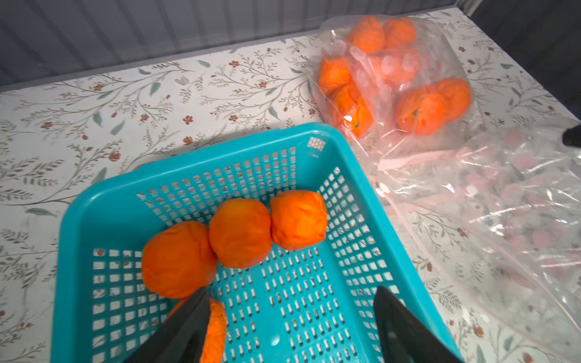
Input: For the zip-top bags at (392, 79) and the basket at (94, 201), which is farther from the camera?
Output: The zip-top bags.
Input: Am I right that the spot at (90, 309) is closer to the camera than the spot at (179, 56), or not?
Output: Yes.
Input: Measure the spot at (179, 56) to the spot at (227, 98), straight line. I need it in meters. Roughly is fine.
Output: 0.14 metres.
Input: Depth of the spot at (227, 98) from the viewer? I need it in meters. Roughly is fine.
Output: 0.36 metres.
